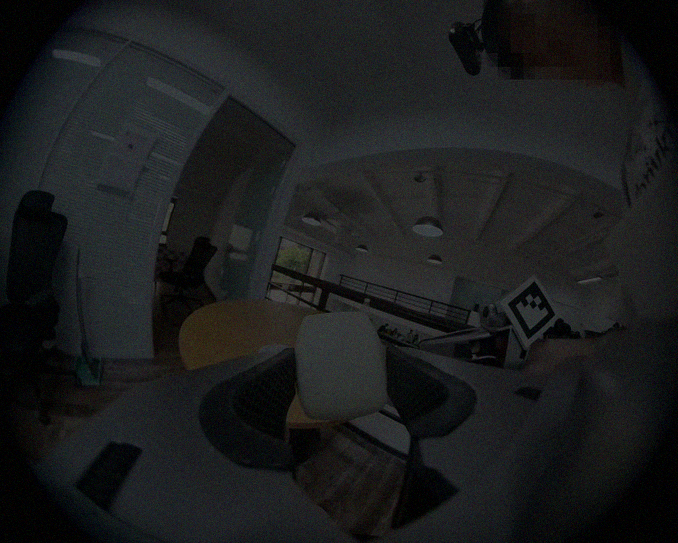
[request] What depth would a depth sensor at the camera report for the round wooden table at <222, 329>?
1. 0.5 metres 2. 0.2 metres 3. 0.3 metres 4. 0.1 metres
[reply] 1.
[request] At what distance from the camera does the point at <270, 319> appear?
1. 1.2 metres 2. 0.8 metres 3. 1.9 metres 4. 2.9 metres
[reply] 2.
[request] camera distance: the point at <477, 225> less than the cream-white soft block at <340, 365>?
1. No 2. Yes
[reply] 1.
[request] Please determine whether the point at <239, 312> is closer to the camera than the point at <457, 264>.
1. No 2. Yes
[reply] 2.
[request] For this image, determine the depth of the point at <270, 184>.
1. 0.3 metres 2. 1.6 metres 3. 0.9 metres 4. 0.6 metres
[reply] 2.
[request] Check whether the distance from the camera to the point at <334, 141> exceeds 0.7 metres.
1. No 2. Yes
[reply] 2.
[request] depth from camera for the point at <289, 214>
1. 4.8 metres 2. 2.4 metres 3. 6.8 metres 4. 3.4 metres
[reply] 1.
